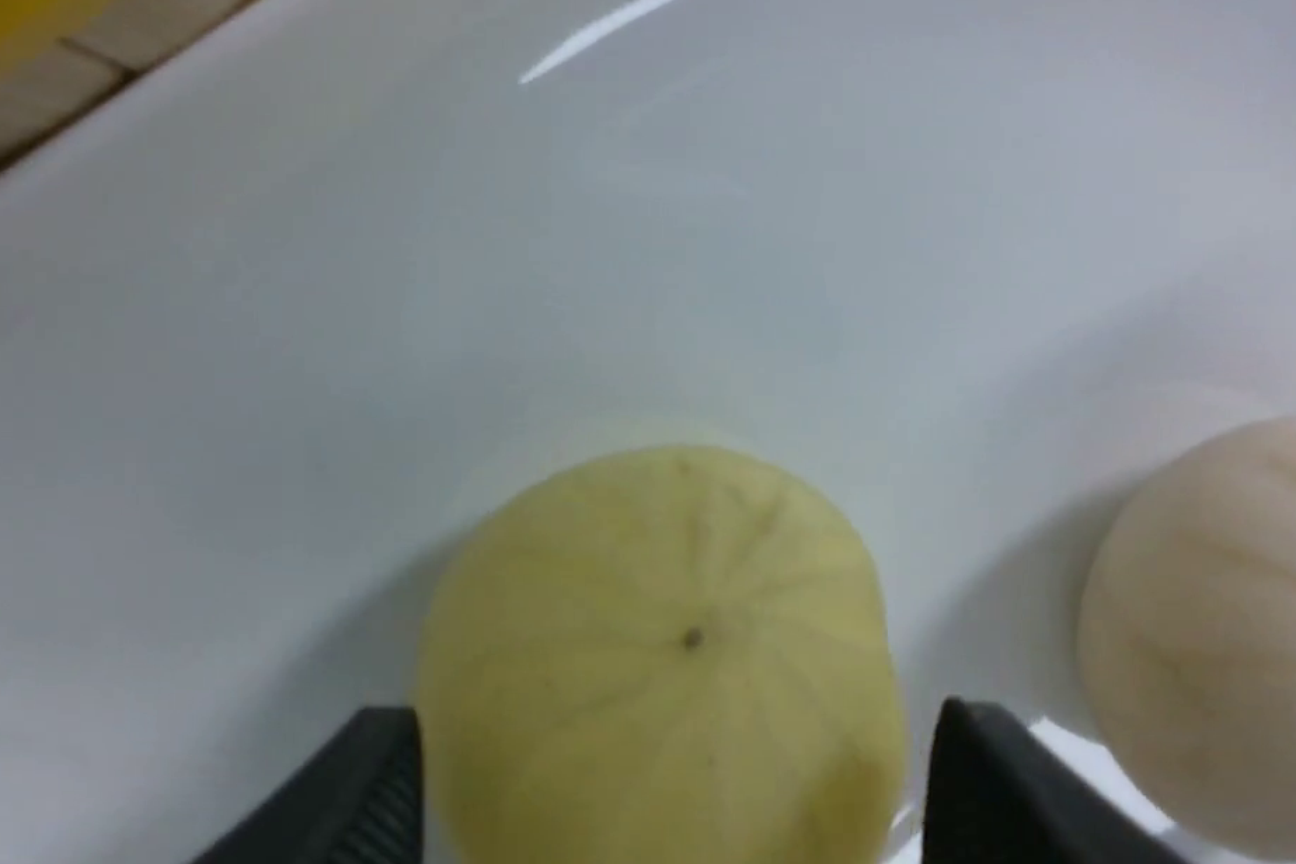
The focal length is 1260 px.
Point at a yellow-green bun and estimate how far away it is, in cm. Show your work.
Location: (676, 648)
Endpoints: (411, 701), (901, 701)
Size in pixels = 901 - 411 = 490 px
Physical size ≈ 4.8 cm
Depth = focal length × physical size / size in pixels = 1260 × 4.8 / 490 = 12.3 cm
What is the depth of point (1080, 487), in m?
0.162
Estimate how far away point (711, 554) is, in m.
0.118
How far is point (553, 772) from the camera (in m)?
0.114
